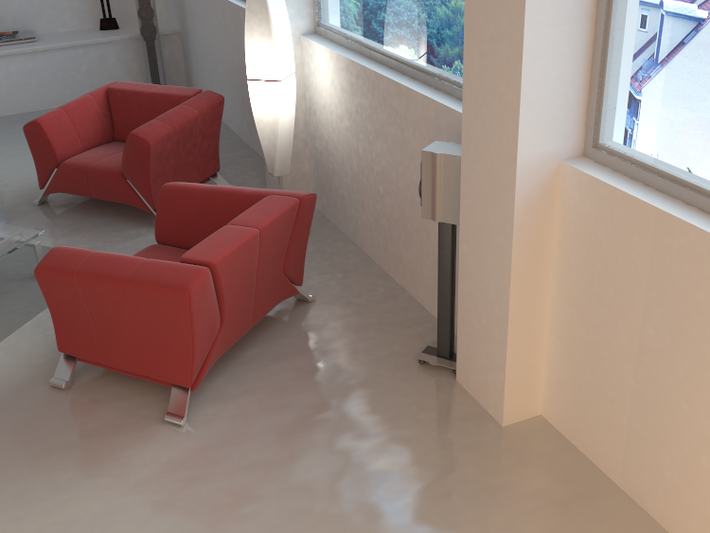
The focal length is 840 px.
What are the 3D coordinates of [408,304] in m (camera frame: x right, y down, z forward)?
(0.30, 0.21, 4.72)

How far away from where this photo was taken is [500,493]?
11.0ft

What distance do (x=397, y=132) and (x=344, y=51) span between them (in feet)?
2.75

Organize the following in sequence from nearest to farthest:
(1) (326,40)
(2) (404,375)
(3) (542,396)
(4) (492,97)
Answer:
(4) (492,97)
(3) (542,396)
(2) (404,375)
(1) (326,40)

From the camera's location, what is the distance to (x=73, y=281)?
3791 millimetres

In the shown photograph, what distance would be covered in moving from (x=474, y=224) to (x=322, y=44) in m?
2.19

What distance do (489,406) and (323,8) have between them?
2925 mm

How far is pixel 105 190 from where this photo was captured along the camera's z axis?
5792 mm

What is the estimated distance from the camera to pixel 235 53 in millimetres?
7059

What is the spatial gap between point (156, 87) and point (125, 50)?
106 inches

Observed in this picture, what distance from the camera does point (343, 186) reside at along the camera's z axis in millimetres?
5424

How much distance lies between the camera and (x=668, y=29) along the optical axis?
2.78 m

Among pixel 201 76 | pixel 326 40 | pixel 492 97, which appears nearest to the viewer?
pixel 492 97

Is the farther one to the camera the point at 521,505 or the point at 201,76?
the point at 201,76

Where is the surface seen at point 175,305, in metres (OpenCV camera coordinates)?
(-0.77, 0.17, 3.56)

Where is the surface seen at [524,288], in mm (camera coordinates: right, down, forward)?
(690, 88, 3440)

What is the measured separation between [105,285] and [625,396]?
2221 millimetres

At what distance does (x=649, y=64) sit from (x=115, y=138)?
4.52m

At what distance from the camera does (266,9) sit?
4908 millimetres

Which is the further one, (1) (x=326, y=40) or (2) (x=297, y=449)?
(1) (x=326, y=40)

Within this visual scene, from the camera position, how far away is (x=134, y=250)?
5475 millimetres

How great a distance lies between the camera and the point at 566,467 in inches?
137

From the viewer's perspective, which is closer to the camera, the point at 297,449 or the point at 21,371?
the point at 297,449
